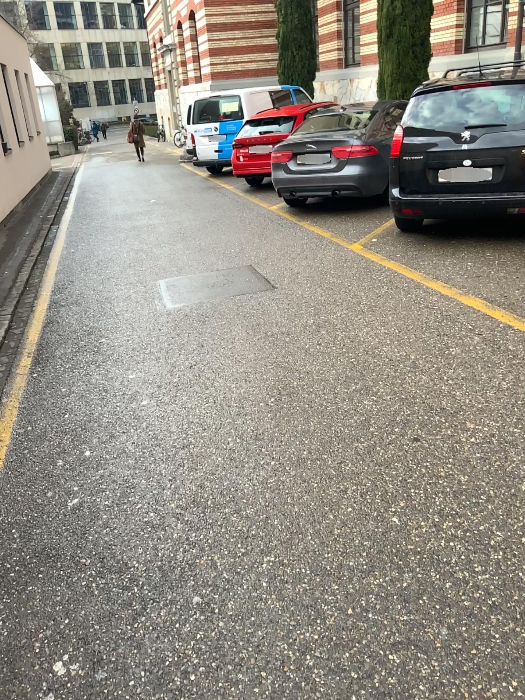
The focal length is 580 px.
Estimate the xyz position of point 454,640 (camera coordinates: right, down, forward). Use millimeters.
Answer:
(577, 891, 1742)

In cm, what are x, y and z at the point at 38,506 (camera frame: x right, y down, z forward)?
(-100, 73, 260)

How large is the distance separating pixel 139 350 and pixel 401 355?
1.83 meters

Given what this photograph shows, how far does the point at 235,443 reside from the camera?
9.50ft

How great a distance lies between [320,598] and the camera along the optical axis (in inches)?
76.2

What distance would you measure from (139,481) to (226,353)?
4.74 feet

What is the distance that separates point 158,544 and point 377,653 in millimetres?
931

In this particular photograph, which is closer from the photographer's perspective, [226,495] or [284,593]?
[284,593]

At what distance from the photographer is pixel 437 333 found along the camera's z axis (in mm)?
3883

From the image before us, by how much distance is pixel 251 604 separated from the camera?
1.95 metres

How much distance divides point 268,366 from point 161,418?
2.67 feet

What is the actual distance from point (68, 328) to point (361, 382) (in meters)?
2.53

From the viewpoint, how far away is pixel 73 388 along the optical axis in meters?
3.70

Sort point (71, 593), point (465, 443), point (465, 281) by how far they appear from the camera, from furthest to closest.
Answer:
point (465, 281)
point (465, 443)
point (71, 593)

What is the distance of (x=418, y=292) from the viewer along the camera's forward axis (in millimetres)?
4637

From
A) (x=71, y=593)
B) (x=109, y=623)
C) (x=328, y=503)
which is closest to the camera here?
(x=109, y=623)

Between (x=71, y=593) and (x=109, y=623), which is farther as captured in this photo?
(x=71, y=593)

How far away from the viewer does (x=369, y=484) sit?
8.13ft

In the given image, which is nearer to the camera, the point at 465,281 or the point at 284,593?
the point at 284,593

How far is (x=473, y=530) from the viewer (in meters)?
2.15

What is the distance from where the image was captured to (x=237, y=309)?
187 inches

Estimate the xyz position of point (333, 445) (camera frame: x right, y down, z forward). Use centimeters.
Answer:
(35, 49, 278)

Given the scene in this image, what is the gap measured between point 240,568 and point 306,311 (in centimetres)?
267
